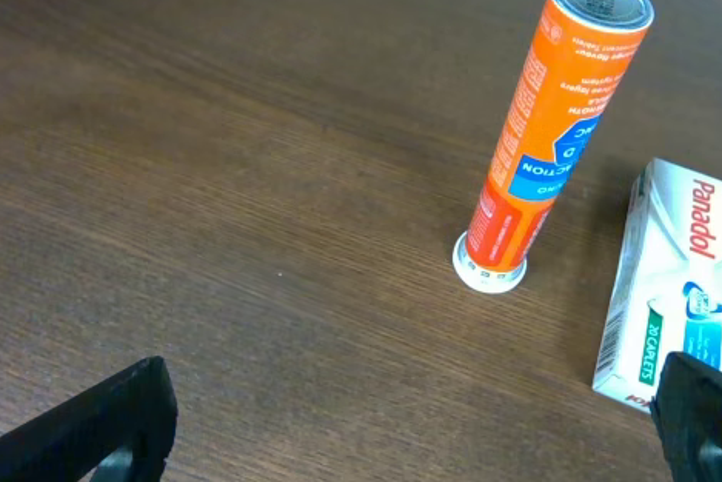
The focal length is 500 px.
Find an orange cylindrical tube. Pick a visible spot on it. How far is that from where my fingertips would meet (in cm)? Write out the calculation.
Where the fingertips would meet: at (415, 383), depth ≈ 9.5 cm
Orange cylindrical tube: at (598, 13), depth ≈ 13.0 cm
Ahead = object depth − fingertip depth = 13.0 − 9.5 = 3.5 cm
Right of the fingertips ≈ 4.7 cm
Down from the fingertips ≈ -8.4 cm
Distance = √(ahead² + right² + down²) = √(3.5² + 4.7² + (-8.4)²) = 10.2 cm
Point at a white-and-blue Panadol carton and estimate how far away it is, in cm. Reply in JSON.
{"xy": [681, 299], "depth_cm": 20.7}
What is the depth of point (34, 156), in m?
0.25
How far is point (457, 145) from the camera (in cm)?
28.3
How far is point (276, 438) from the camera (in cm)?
18.6
